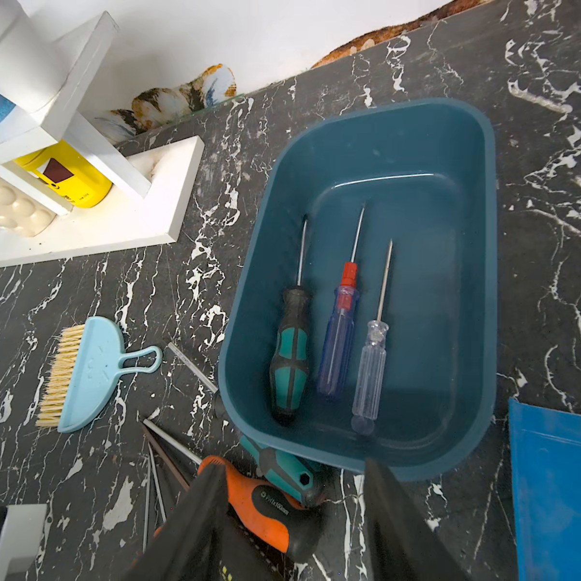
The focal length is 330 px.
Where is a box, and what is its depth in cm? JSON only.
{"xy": [438, 165], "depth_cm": 28.1}
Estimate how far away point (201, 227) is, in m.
0.399
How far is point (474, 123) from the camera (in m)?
0.227
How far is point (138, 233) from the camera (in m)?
0.421
